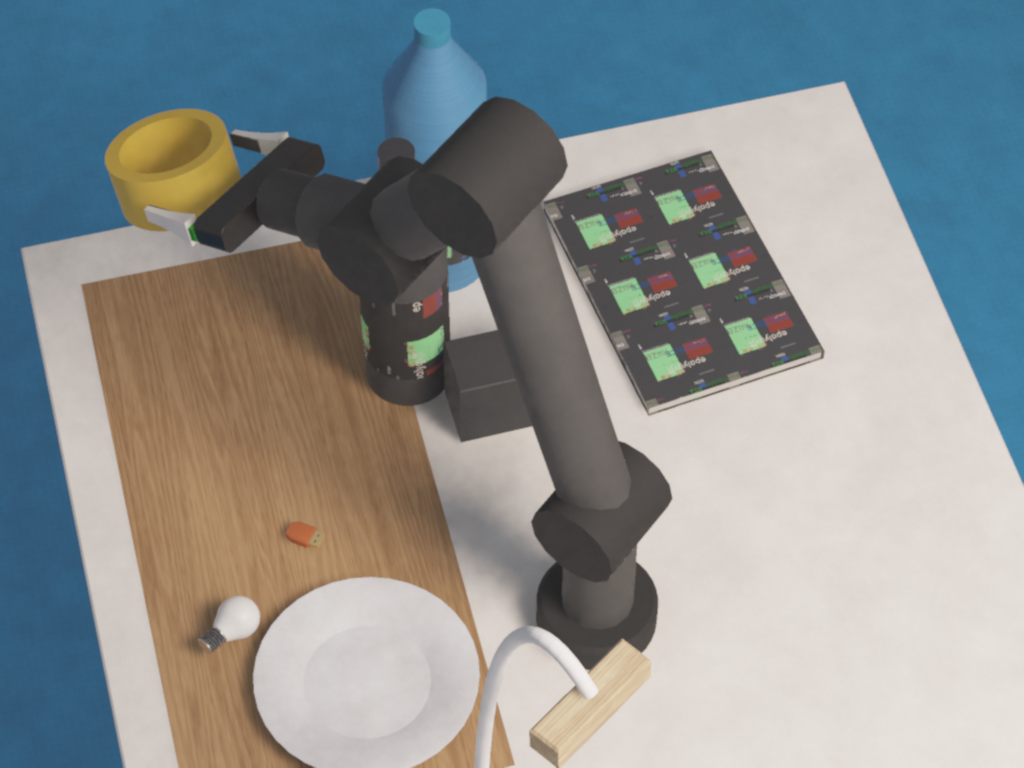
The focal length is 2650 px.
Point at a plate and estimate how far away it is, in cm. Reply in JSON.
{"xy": [366, 675], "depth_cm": 216.8}
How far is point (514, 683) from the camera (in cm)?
217.0
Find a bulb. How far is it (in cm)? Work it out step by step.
Pixel: (231, 623)
Opposite edges: (205, 633), (256, 608)
Size in pixels = sqrt((256 - 205)^2 + (633 - 608)^2) = 57 px
True size ≈ 4.6 cm
Depth = focal length * true size / size in pixels = 2650 * 4.6 / 57 = 213.9 cm
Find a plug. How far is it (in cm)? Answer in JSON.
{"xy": [304, 535], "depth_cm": 223.8}
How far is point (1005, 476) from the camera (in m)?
2.285
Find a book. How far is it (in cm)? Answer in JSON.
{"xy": [682, 282], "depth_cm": 238.9}
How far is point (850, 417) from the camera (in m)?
2.320
